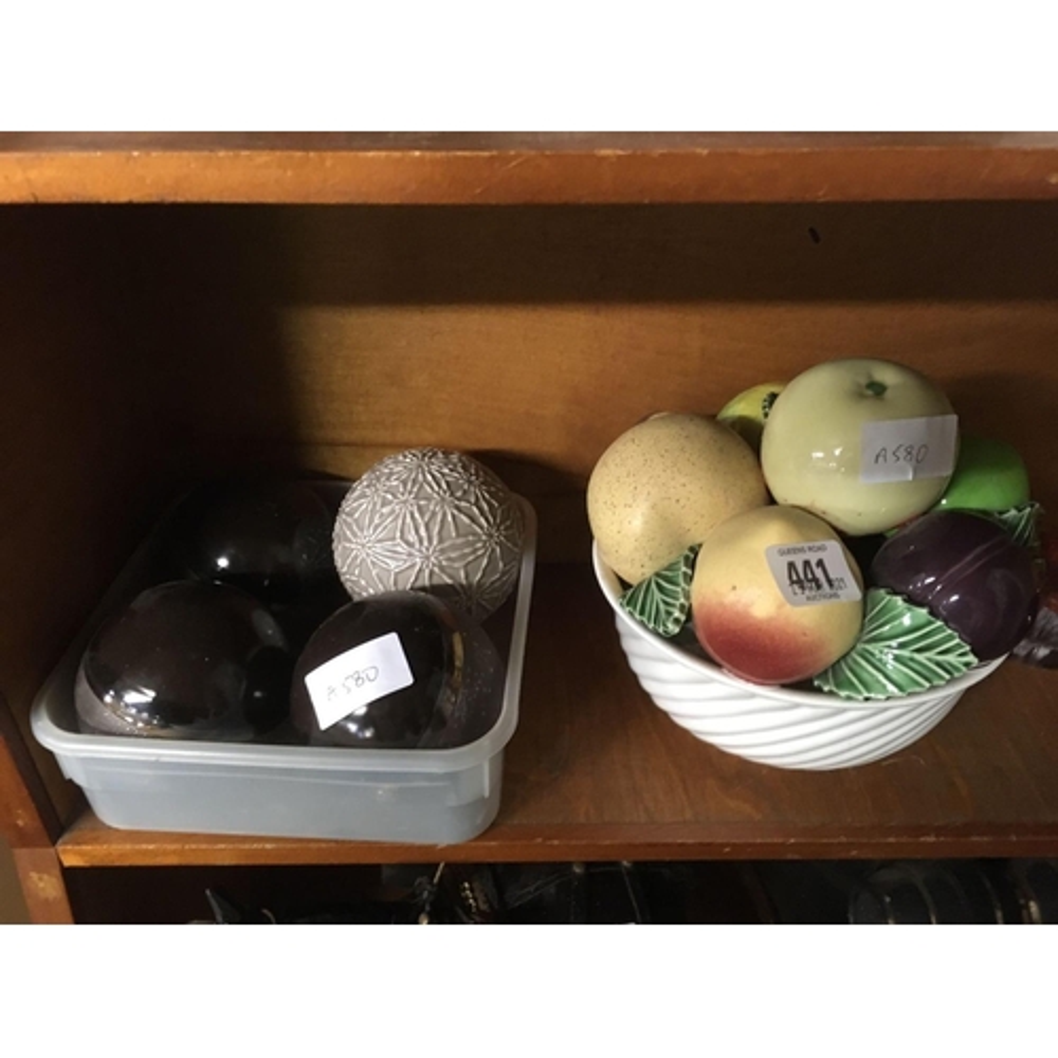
[request] Figure out whether the ceramic apple seen at (x=860, y=445) or point (x=257, y=219) is nearer the camera.
[reply] The ceramic apple seen at (x=860, y=445).
[request] Are the camera and the white ceramic fruit bowl separated by more than 47 inches?
[reply] No.
[request] Compute the norm of the vector from the ceramic apple seen at (x=860, y=445) to the purple ceramic plum seen at (x=963, y=578). I need it in inches.
[reply] 2.9 inches.
[request] What depth does the camera see the decorative ceramic ball seen at (x=187, y=667) at in inches?
[reply] 26.9 inches.
[request] In the actual world, the grey plastic container seen at (x=284, y=769) is how far from the white ceramic fruit bowl seen at (x=775, y=707) in inches?
[reply] 8.9 inches.
[request] How far are the silver patterned ceramic ball seen at (x=430, y=532) and the decorative ceramic ball seen at (x=187, y=667) from each other in inches?
[reply] 5.2 inches.
[request] Straight-line distance, point (x=257, y=219) to point (x=1033, y=331) in inches?
[reply] 16.5 inches.
[request] Would the purple ceramic plum be more than 10 inches from the camera in this shot?
[reply] Yes.
